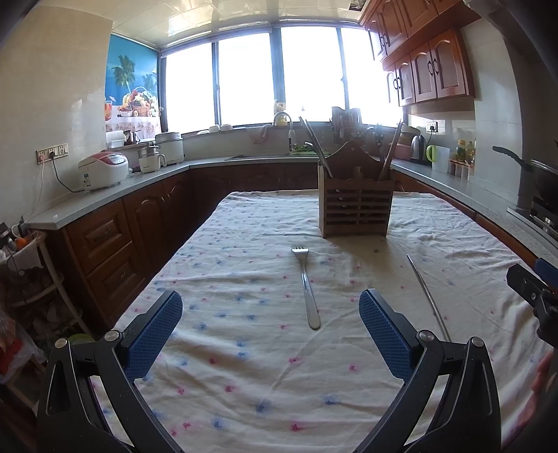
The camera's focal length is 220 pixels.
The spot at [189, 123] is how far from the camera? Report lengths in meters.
2.07
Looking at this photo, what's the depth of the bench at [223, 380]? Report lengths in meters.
0.16
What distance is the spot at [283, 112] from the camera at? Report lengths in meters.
1.67
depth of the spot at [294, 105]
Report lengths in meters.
1.86
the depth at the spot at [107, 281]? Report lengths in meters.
0.76
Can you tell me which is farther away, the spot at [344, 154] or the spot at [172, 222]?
spot at [172, 222]
